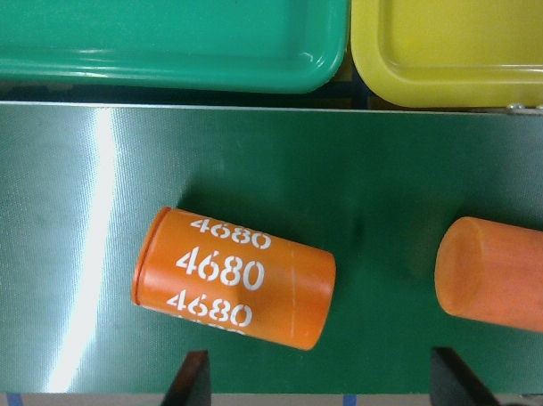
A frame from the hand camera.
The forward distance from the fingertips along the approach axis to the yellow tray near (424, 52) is 10.5 centimetres.
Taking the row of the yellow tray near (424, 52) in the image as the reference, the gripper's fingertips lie below it.
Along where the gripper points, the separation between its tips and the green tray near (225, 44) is 10.1 centimetres.
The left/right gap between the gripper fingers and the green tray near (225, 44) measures 4.9 centimetres to the left.
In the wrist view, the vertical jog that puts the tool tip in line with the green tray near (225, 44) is 14.7 centimetres up.
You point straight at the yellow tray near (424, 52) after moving 7.0 centimetres to the right and 14.3 centimetres up.
